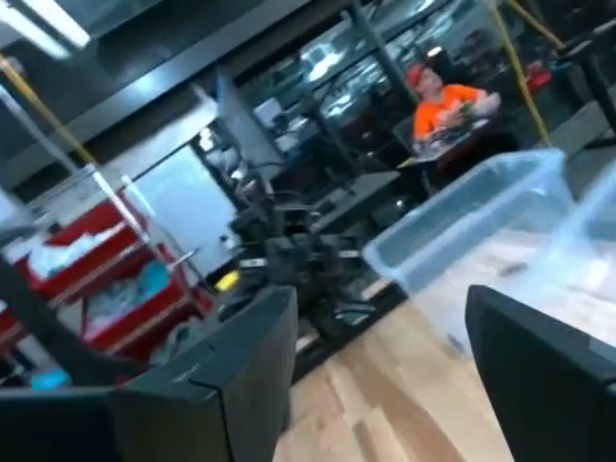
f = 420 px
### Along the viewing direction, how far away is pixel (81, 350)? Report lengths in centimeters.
71.8 centimeters

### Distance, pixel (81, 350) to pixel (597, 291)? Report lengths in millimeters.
763 millimeters

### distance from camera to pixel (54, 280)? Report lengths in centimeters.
242.4 centimeters

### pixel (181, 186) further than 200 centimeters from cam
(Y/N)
Y

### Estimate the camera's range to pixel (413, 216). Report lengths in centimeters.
61.7 centimeters

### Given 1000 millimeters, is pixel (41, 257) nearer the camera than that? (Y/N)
N

